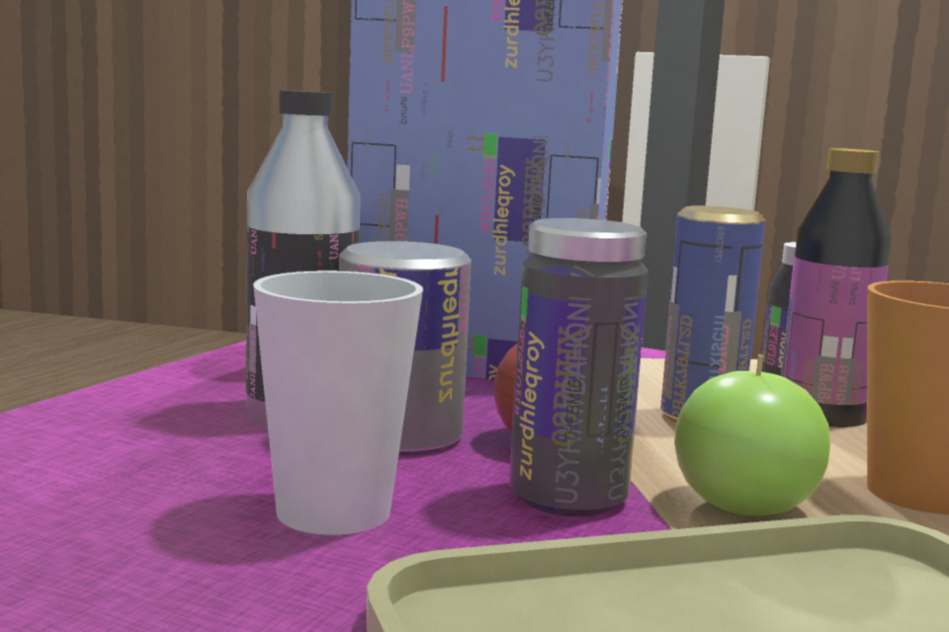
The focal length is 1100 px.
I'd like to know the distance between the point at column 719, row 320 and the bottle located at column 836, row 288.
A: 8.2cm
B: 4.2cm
A

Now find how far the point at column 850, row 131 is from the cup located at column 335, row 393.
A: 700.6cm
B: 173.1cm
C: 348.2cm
C

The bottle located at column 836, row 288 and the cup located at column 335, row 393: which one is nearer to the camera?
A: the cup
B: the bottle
A

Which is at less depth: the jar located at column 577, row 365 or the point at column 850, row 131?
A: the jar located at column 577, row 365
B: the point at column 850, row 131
A

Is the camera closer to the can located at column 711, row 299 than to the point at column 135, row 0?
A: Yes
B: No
A

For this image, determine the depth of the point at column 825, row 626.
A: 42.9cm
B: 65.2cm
A

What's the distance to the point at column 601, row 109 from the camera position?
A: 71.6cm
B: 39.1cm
A

